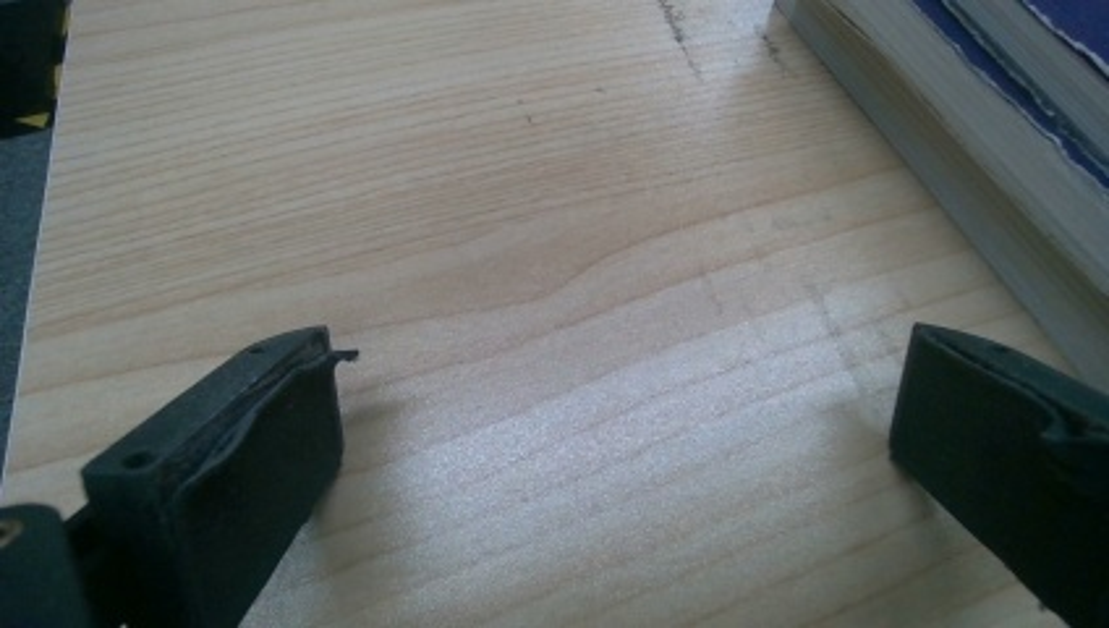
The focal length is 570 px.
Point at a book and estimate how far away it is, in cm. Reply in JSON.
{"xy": [1013, 179], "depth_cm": 9.6}
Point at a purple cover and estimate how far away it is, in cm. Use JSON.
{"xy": [995, 74], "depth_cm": 9.5}
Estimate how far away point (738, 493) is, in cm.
9.3
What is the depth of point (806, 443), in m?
0.096
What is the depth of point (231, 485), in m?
0.062
